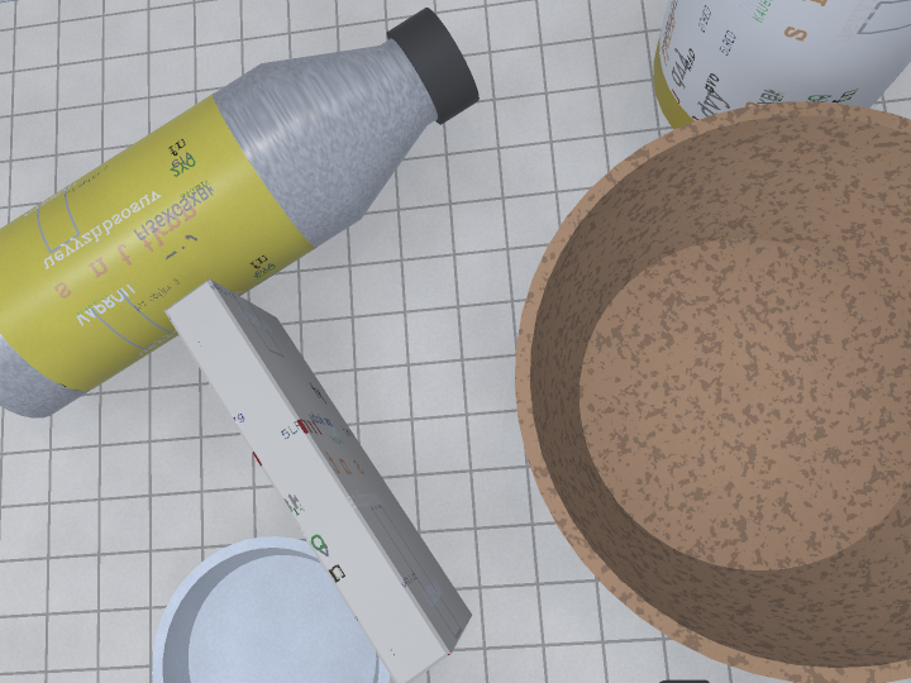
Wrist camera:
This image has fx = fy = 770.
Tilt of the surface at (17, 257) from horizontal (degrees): 8
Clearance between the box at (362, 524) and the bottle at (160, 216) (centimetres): 0.4
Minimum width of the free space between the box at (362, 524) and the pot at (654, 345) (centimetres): 3.7
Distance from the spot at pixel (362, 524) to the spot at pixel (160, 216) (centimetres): 9.5
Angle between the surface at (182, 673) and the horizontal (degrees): 69
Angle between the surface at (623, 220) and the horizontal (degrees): 77
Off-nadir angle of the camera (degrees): 12
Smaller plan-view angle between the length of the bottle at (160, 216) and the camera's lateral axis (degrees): 32
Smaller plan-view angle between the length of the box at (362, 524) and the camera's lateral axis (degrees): 55
